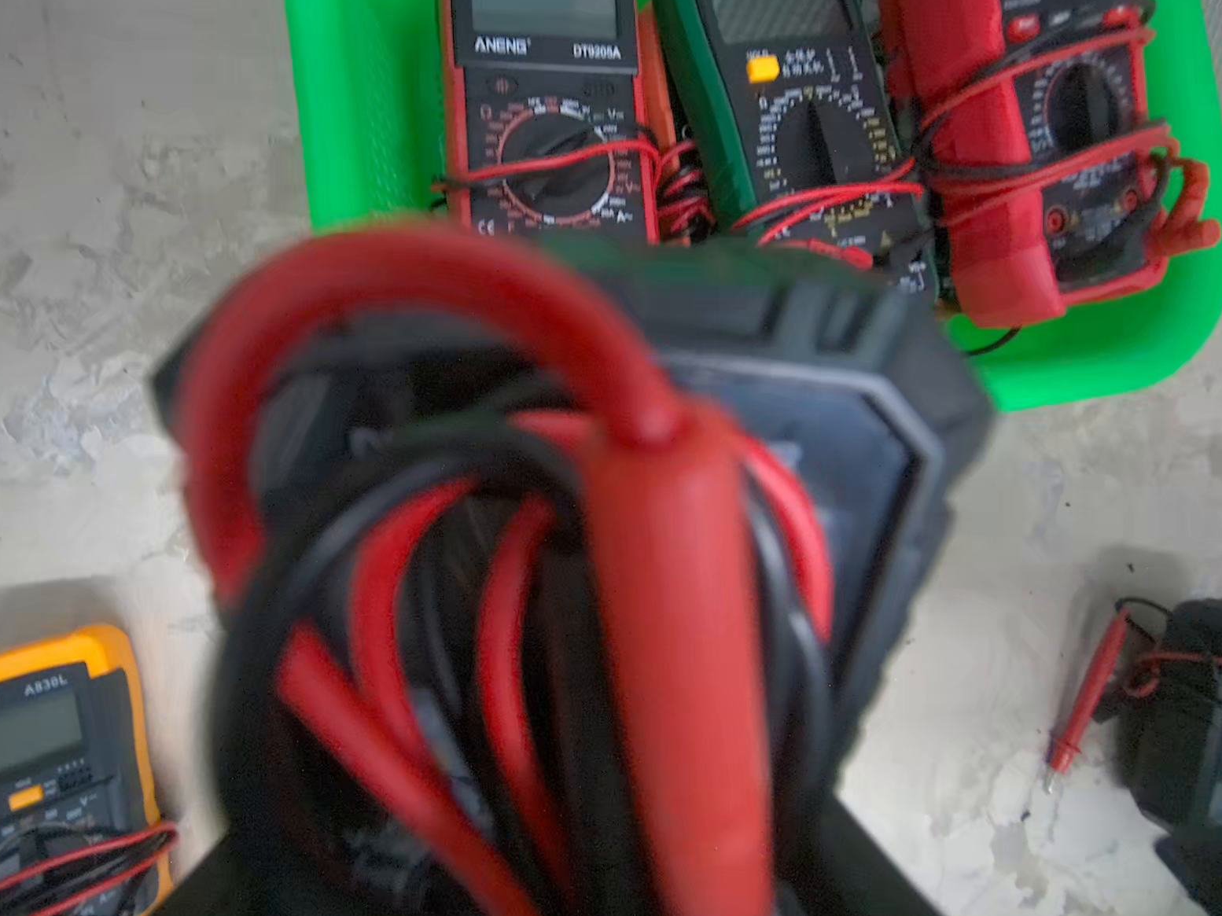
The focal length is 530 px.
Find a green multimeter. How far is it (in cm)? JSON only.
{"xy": [776, 79], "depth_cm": 20.9}
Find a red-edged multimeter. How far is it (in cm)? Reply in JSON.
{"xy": [540, 44], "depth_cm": 21.0}
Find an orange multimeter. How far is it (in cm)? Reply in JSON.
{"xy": [27, 752], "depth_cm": 20.9}
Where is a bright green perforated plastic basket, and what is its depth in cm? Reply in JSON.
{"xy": [367, 64], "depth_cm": 20.5}
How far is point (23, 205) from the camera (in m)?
0.245
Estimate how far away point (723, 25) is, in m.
0.209
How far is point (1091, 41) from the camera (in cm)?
18.9
